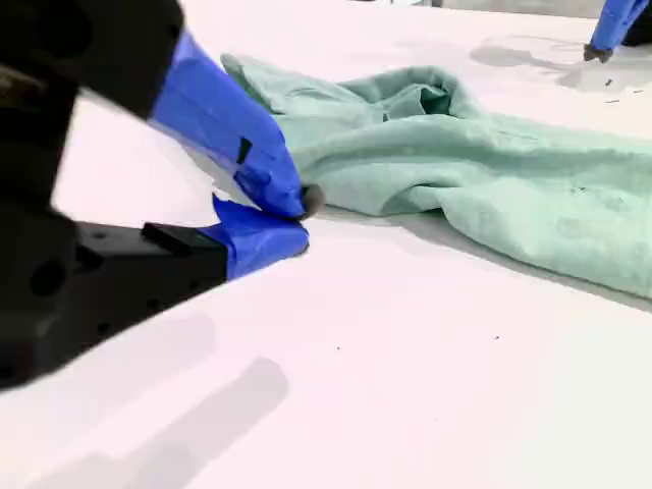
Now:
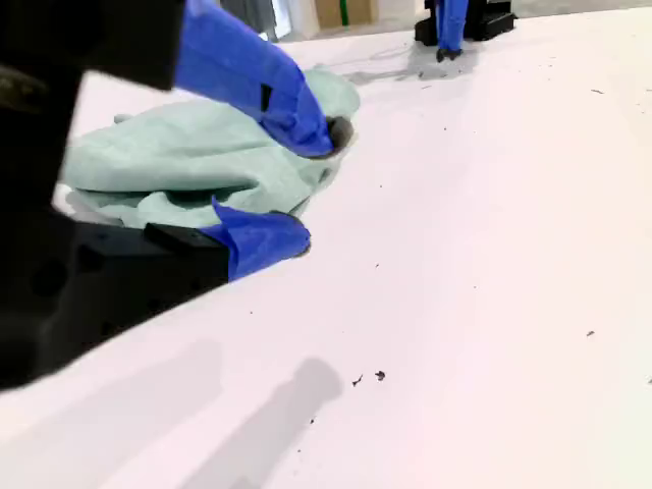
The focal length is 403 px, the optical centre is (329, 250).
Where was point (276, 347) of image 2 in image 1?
[365, 400]
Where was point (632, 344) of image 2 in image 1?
out of view
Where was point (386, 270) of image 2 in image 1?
[513, 345]
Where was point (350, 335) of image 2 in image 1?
[453, 419]
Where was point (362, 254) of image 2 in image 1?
[488, 312]
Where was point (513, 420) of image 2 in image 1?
out of view
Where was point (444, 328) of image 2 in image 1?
[573, 457]
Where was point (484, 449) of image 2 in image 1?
out of view
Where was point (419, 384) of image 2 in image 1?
out of view
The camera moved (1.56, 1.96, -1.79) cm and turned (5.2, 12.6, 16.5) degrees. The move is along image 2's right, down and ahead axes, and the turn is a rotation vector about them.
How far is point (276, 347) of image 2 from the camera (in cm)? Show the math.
In image 1: (365, 400)
Lens distortion: small
Corrected for the turn = (365, 400) rotated by (-5.2, -12.6, -16.5) degrees = (325, 437)
Shift in y = 437 - 347 = 90 px
Pixels from centre = 437 - 250 = 187 px
Depth = (focal length * move down - pixels from centre * move ahead) / shift = (403 * 1.96 - 187 * (-1.79)) / 90 = (789.88 - (-334.73)) / 90 = 1124.61 / 90 = 12.5 cm
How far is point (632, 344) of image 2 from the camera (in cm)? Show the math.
In image 1: out of view, so can't triangulate
Estimated depth ~ 10.9 cm
